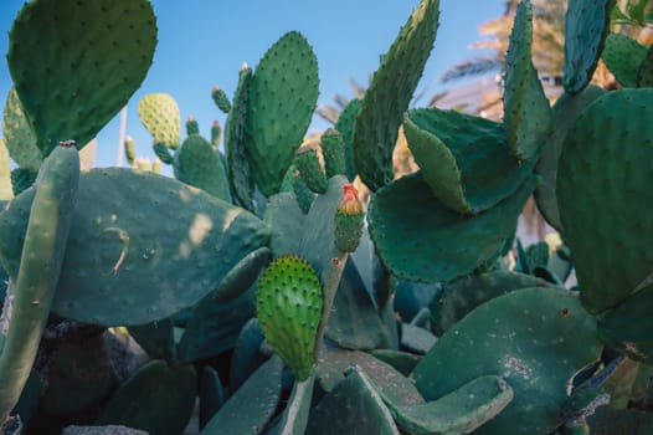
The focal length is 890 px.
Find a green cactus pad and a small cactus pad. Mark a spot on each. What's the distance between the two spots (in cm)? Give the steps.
Green cactus pad: at (279, 108), depth ≈ 144.5 cm
Small cactus pad: at (437, 230), depth ≈ 131.7 cm
Difference in the image plane ≈ 31.1 cm
Depth difference = 144.5 − 131.7 = 12.8 cm
Distance = √(difference in the image plane² + depth difference²) = √(31.1² + 12.8²) = 33.6 cm
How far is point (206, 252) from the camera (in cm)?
123.7
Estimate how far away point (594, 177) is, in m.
1.214
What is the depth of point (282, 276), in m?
1.042
